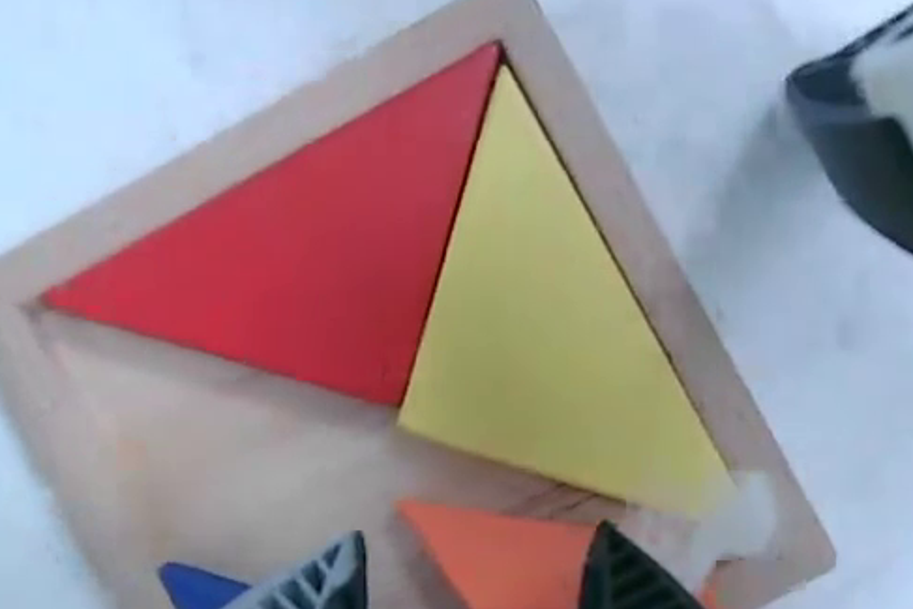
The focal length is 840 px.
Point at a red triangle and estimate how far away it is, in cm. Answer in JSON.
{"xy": [300, 278], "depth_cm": 15.9}
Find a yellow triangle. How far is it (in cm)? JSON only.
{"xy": [542, 373], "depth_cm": 15.8}
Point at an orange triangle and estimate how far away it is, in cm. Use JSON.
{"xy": [514, 568], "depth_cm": 15.9}
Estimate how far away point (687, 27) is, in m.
0.165
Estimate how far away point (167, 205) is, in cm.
16.4
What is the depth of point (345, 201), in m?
0.159
